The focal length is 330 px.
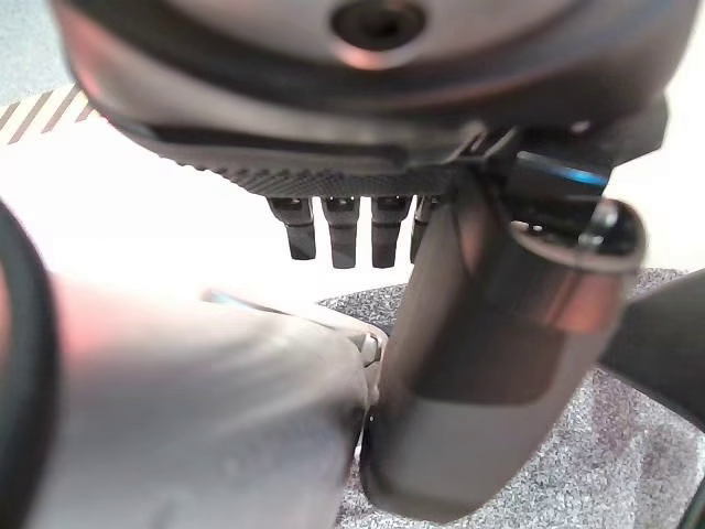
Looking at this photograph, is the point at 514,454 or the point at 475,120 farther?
the point at 514,454

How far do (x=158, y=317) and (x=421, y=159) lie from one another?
0.178 ft

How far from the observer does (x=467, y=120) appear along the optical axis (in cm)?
5.2

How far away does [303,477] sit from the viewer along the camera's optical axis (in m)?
0.081

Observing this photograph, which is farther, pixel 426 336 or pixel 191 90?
pixel 426 336

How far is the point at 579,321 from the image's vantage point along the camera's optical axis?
0.186ft

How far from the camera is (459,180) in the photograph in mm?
65

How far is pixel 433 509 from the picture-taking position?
0.318 feet

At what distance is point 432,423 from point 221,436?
4.6 cm

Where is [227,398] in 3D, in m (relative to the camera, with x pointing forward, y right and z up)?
(0.071, -0.030, -0.025)

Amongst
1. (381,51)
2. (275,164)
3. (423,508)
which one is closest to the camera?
(381,51)

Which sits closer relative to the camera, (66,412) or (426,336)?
(66,412)

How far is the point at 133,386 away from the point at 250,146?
4.7cm

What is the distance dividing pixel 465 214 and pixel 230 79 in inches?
1.74

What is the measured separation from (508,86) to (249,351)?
0.246 feet

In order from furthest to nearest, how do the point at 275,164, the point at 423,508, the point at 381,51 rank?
the point at 423,508 > the point at 275,164 > the point at 381,51

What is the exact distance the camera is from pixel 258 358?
8.4cm

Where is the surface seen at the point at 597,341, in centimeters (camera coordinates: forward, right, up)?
(6.0, 4.2, -1.1)

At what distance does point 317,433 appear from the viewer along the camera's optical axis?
0.087 meters

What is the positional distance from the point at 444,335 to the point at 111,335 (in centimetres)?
6.3

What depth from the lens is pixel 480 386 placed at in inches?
2.68

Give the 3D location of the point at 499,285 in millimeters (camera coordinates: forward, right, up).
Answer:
(57, 23, -1)

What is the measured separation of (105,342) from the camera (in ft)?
0.199
